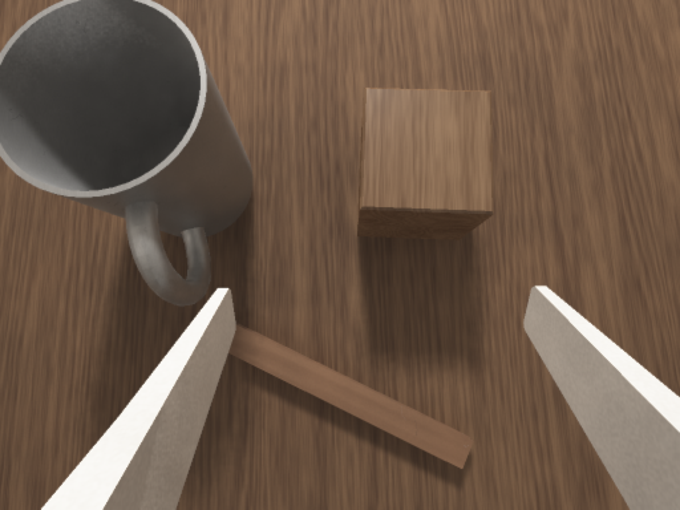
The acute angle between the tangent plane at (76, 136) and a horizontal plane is 86 deg.
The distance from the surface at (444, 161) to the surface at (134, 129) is 14.5 centimetres.
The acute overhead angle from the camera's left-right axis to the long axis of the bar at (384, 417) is 25 deg.
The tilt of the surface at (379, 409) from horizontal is 0 deg.
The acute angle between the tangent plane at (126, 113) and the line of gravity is 4 deg.
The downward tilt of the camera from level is 80 deg.
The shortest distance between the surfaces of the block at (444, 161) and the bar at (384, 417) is 6.4 centimetres.
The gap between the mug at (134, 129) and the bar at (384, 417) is 1.9 centimetres.
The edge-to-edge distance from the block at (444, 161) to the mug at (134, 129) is 5.2 centimetres.
